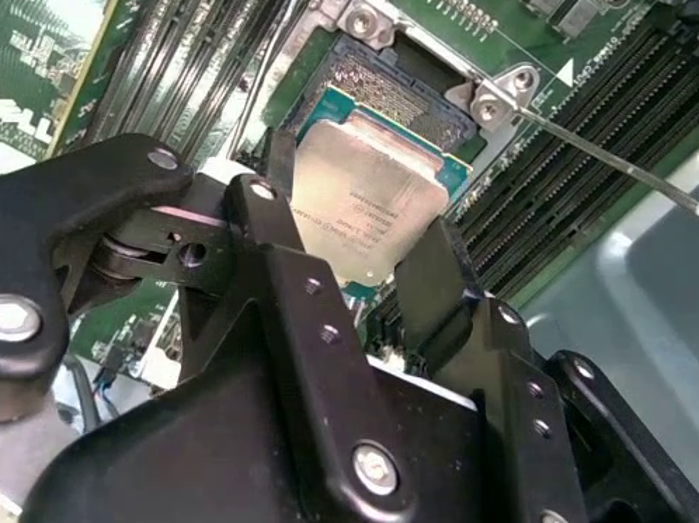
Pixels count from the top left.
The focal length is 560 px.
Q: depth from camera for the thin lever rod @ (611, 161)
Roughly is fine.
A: 13 centimetres
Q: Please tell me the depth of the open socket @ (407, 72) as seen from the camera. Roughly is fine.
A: 17 centimetres
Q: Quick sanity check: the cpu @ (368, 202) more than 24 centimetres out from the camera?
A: no
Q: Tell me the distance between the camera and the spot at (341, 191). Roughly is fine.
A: 14 centimetres
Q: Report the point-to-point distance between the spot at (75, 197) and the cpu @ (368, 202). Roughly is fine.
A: 8 centimetres
